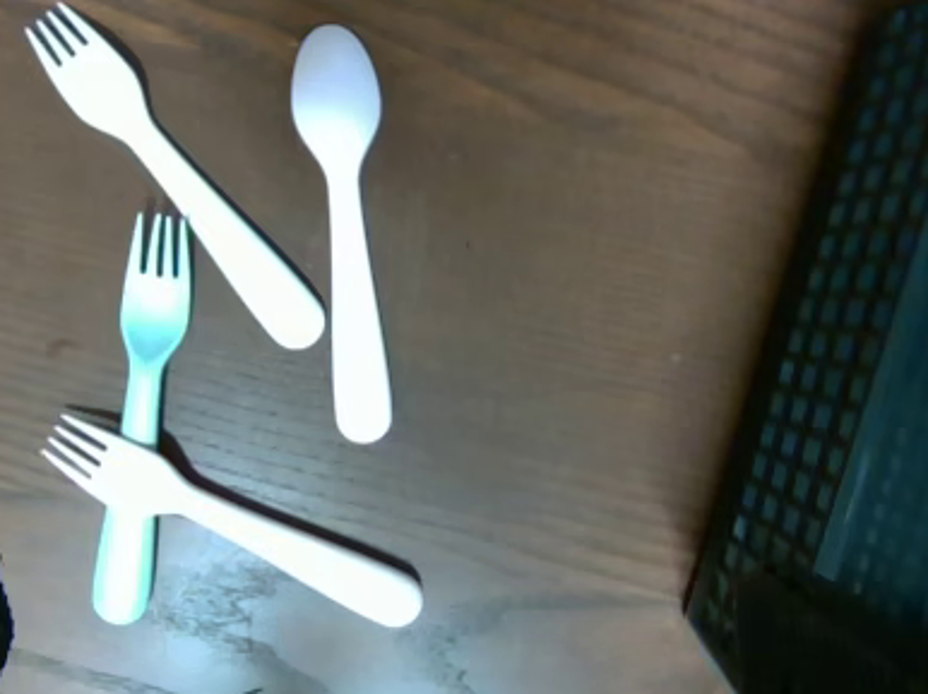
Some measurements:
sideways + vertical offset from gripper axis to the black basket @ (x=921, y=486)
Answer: Right 0.230 m, then down 0.127 m.
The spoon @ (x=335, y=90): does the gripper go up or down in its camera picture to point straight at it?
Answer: Up.
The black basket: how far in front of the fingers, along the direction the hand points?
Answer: 0.184 m.
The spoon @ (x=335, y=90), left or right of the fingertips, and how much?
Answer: Left 0.009 m.
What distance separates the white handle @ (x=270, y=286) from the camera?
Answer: 0.301 m.
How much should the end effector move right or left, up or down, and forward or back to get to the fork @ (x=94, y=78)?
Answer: Left 0.099 m, then up 0.027 m, then forward 0.231 m.
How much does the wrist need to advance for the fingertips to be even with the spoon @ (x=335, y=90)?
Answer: 0.233 m.
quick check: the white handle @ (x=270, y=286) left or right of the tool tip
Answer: Left.
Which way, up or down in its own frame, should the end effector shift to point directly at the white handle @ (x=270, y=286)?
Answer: Down.
